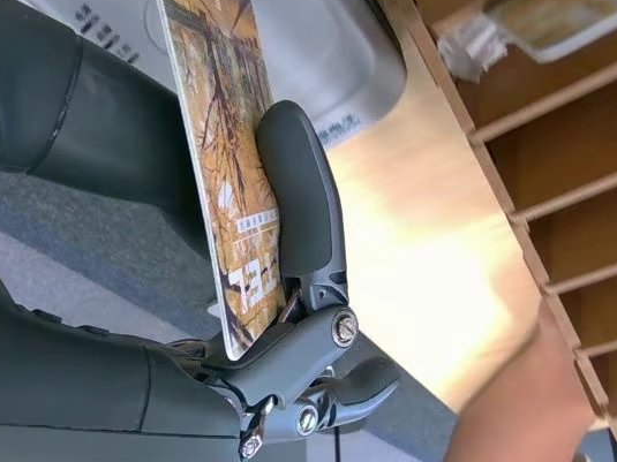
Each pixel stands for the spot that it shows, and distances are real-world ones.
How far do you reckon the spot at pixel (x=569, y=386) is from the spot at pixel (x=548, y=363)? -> approximately 1.9 centimetres
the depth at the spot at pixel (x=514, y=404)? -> approximately 36.8 centimetres
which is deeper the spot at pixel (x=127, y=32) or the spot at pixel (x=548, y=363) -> the spot at pixel (x=548, y=363)
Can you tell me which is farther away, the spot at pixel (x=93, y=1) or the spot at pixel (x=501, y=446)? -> the spot at pixel (x=501, y=446)
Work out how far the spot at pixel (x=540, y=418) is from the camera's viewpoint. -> approximately 35.7 centimetres
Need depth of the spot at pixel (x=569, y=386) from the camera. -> approximately 32.7 centimetres
